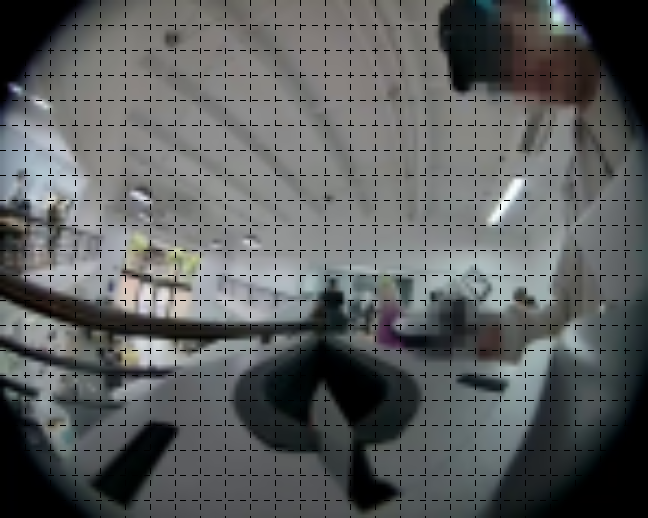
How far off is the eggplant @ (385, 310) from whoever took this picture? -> about 0.24 m
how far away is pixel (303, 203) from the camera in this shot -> about 4.45 m
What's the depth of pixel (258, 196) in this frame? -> about 4.46 m
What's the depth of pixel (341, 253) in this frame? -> about 4.30 m
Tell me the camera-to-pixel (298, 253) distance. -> about 5.05 m
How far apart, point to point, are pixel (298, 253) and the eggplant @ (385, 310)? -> about 4.89 m
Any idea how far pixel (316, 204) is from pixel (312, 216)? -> about 0.60 m
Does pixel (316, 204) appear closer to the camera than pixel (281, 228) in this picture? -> yep
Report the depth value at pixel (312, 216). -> about 5.03 m
